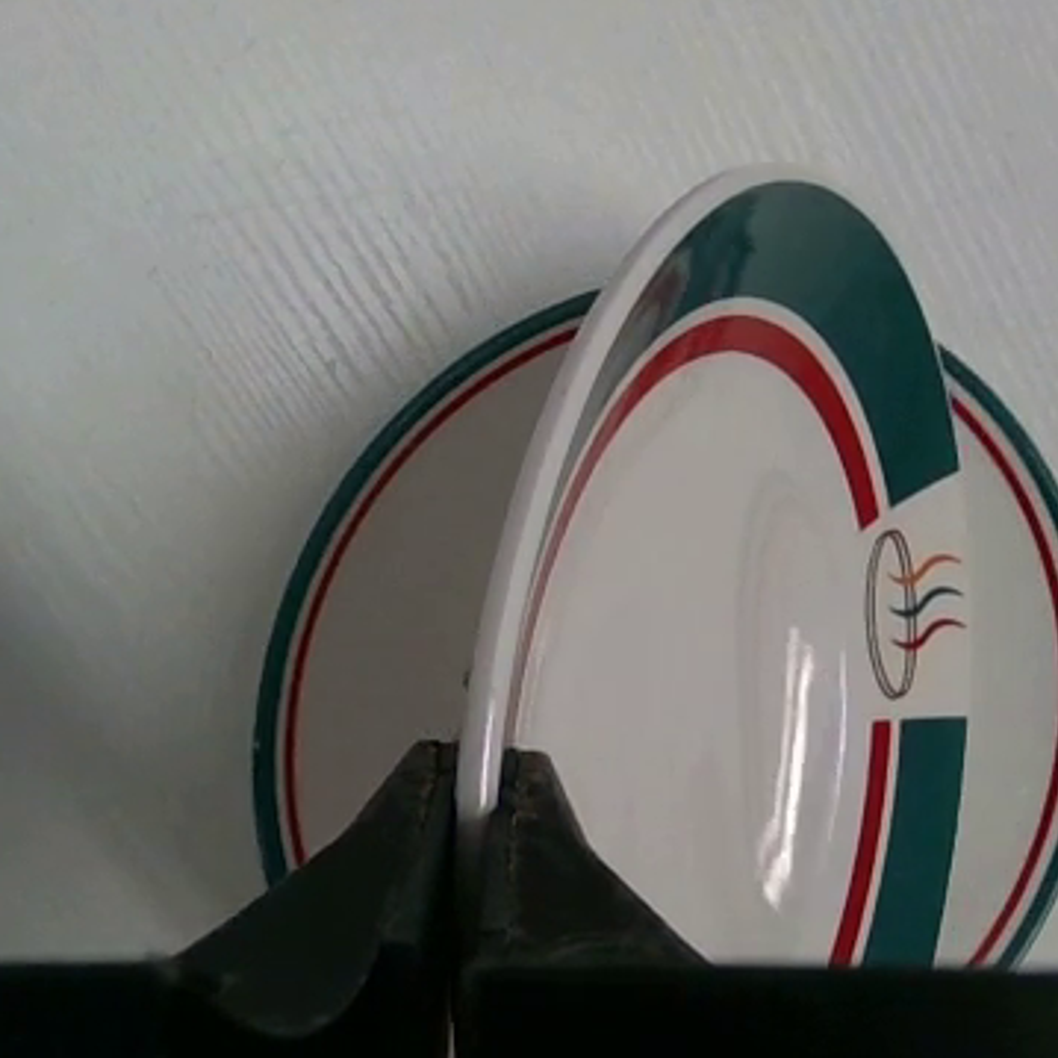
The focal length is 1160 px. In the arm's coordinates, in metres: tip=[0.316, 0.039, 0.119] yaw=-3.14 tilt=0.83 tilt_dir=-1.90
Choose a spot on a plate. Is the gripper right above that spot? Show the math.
Plate: pixel (726, 626)
Going straight down, the gripper lands at: (335, 666)
Gap right in the picture ≈ 0.061 m
Gap up in the picture ≈ 0.013 m
Picture right, in the arm's axes = (cos(yaw), sin(yaw)) = (cos(-3.14), sin(-3.14)) = (-1.000, -0.002)
Picture up, in the arm's axes = (-sin(yaw), cos(yaw)) = (0.002, -1.000)
Move = gap right × picture right + gap up × picture up = 0.061 × (-1.000, -0.002) + 0.013 × (0.002, -1.000) = (-0.061, -0.013) m
Target = tip + move = (0.316, 0.039) + (-0.061, -0.013) = (0.255, 0.026) m
Length of the move = √((-0.061)² + (-0.013)²) = 0.062 m
Lined up (within 0.02 m)? 0.062 ≥ 0.02, so no
